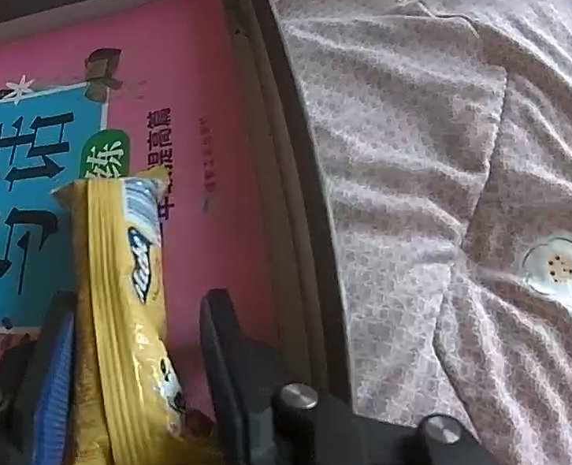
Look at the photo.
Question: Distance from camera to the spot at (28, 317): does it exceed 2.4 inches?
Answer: Yes.

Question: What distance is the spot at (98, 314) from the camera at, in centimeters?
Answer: 10.2 centimeters.

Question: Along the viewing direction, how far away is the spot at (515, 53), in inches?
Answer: 7.7 inches.

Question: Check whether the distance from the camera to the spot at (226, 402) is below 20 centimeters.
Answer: Yes.

